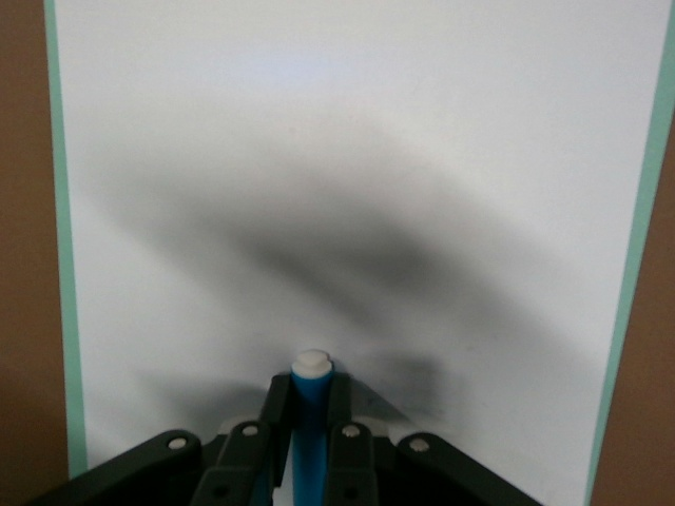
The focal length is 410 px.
[request] Tell me the distance from the viewpoint to pixel (652, 316).
[reply] That's 15 centimeters.
[request] How far does the camera sit from pixel (550, 142)?
[reply] Close to 14 centimeters.
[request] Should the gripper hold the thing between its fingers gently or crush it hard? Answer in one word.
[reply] Gently
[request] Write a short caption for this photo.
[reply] Gripper holding a blue marker over white paper
[request] Could you check if the blue marker at (310, 421) is closer to the camera than 7 centimeters?
[reply] No
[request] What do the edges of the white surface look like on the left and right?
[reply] A pale green strip runs along each side, separating the white from the brown.
[request] How far into the scene is pixel (65, 95), counting from the camera?
[reply] 15 centimeters or so.
